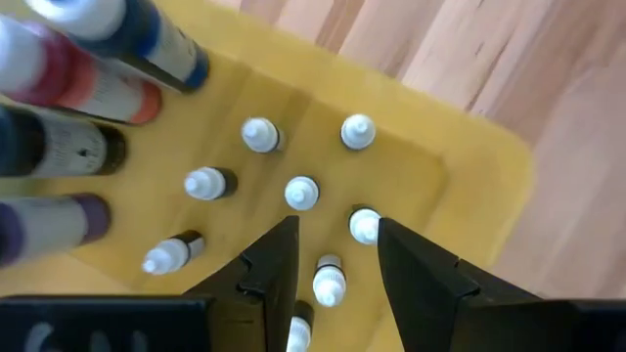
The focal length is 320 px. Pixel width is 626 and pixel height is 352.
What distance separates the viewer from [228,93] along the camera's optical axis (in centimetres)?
20.3

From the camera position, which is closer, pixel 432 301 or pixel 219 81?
pixel 432 301

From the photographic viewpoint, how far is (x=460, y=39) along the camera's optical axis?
194mm

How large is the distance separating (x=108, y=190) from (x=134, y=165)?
0.98 inches

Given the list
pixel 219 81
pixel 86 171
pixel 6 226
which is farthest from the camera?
pixel 219 81

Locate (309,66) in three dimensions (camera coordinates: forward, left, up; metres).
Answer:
(0.200, 0.004, 0.071)

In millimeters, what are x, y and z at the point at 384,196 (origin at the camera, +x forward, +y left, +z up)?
(198, -43, -11)

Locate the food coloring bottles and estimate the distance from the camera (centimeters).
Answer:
(300, 192), 15.8 centimeters

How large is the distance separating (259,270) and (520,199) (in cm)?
18.6

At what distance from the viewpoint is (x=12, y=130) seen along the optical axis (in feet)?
0.44

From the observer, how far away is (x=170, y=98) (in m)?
0.20

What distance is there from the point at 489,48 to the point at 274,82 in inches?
5.30

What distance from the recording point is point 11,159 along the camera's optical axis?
135 millimetres

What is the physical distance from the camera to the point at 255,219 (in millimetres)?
204

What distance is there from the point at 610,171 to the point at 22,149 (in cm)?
31.1

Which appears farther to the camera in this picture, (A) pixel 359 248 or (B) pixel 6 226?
(A) pixel 359 248

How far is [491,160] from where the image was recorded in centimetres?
19.4

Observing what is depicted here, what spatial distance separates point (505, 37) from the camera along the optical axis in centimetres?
19.2
